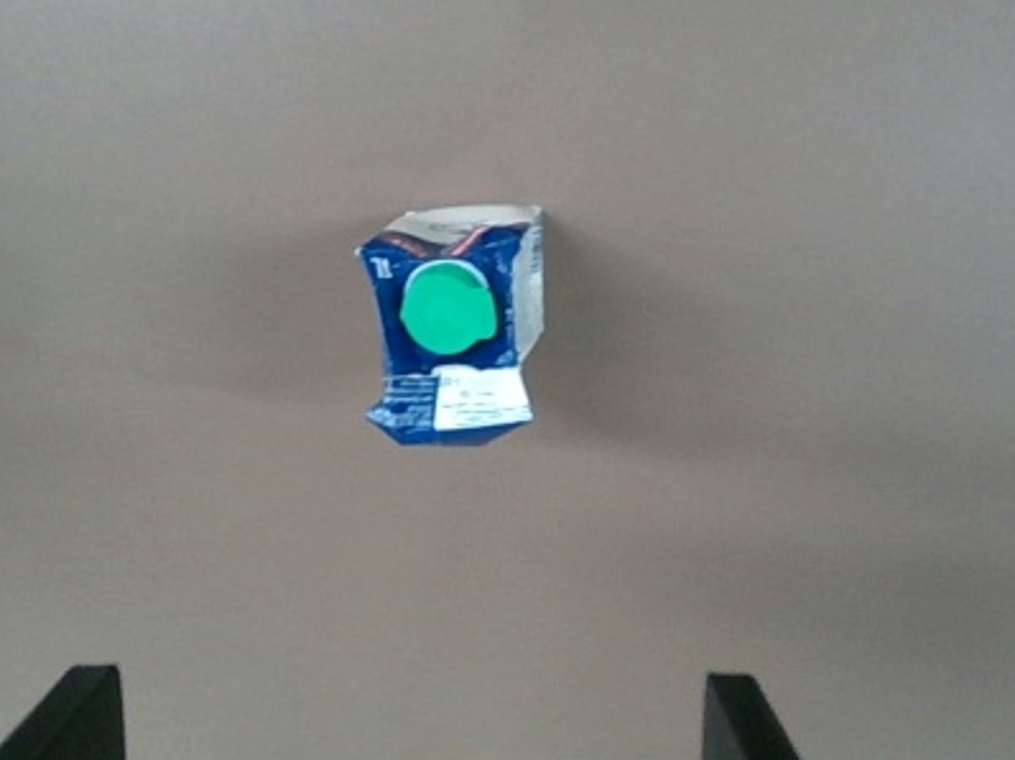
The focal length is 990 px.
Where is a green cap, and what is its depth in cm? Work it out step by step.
Location: (450, 314)
Edge pixels: (426, 264), (468, 348)
Apparent span = sqrt((468 - 426)^2 + (348 - 264)^2) = 94 px
Real span: about 3.4 cm
Distance = focal length * real span / apparent span = 990 * 3.4 / 94 = 35.8 cm
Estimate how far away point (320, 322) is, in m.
0.566
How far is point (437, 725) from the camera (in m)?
0.610
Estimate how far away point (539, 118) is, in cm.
53.6
